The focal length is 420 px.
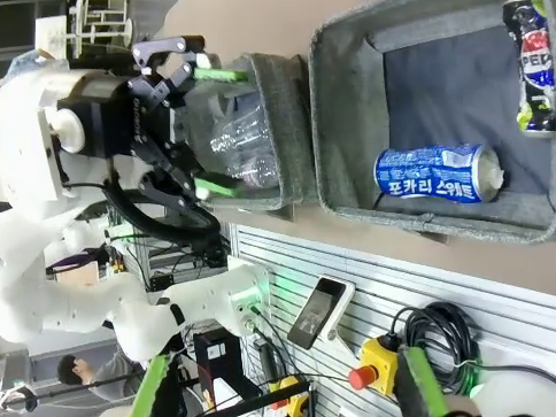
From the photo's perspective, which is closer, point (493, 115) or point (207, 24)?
point (493, 115)

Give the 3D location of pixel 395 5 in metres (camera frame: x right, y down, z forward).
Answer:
(0.115, -0.203, 0.364)

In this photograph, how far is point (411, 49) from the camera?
42.2 cm

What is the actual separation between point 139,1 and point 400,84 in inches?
186.20

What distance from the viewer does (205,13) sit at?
2.891 ft

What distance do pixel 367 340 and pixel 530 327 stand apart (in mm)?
350

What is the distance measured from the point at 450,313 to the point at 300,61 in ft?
1.427

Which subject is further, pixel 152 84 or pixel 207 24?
pixel 207 24

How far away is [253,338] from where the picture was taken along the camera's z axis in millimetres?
1095

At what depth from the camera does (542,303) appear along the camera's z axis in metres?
0.450

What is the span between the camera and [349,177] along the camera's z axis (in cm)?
48.5

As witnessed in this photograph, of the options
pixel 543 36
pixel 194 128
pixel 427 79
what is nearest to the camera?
pixel 543 36

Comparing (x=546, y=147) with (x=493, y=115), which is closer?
(x=546, y=147)

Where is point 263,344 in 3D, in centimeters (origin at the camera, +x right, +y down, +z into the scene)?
(-3.8, 35.7, 104.7)

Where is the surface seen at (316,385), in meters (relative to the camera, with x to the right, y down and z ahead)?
(0.092, 0.420, 0.916)

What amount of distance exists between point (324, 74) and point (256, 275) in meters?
0.708

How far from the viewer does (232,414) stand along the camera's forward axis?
673mm

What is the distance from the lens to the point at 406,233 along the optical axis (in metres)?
0.480

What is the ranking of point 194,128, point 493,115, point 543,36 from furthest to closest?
1. point 194,128
2. point 493,115
3. point 543,36

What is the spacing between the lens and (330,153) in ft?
1.553

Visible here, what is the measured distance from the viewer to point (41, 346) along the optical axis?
5.143 meters

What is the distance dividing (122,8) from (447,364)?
5.587 metres

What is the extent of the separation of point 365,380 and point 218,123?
546 millimetres
